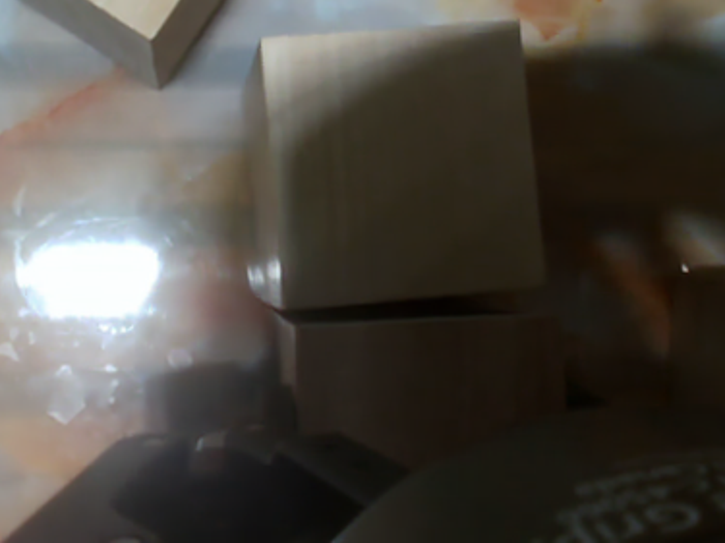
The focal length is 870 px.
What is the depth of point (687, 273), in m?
0.26
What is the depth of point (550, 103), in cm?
25.7
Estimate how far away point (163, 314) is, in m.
0.24
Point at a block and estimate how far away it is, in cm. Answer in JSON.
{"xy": [383, 109], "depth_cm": 19.3}
